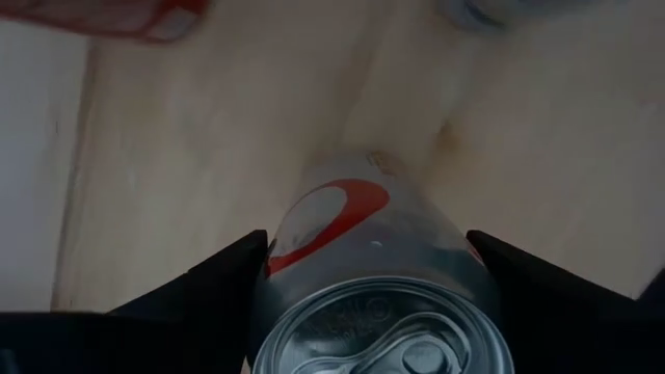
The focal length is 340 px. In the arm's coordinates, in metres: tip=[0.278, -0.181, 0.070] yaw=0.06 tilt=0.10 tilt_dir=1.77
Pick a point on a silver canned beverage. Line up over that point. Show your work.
Silver canned beverage: at (377, 294)
Spot straight below the gripper: (365, 249)
Error right in the picture ≈ -0.001 m
Error up in the picture ≈ 0.008 m (measured in the arm's xy plane; from this camera angle, the point appears below the landing spot)
Picture right, in the arm's axes = (cos(yaw), sin(yaw)) = (cos(0.06), sin(0.06)) = (0.998, 0.060)
Picture up, in the arm's axes = (-sin(yaw), cos(yaw)) = (-0.060, 0.998)
Move = error right * picture right + error up * picture up = -0.001 * (0.998, 0.060) + 0.008 * (-0.060, 0.998) = (-0.001, 0.008) m
Target = tip + move = (0.278, -0.181) + (-0.001, 0.008) = (0.277, -0.173) m
Distance to move = sqrt((-0.001)^2 + 0.008^2) = 0.008 m
Lined up before the move (within 0.02 m)? 0.008 < 0.02, so yes
